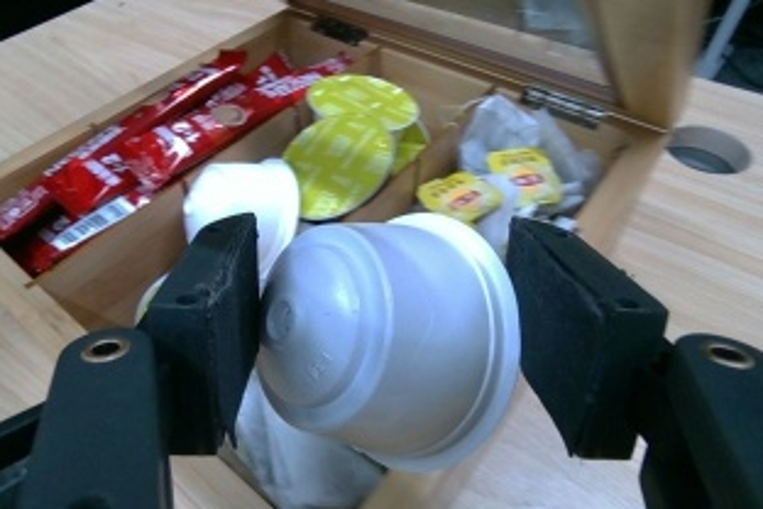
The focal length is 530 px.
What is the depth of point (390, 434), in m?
0.085
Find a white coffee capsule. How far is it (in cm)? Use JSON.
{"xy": [397, 329], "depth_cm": 8.0}
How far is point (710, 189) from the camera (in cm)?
30.9
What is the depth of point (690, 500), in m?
0.062
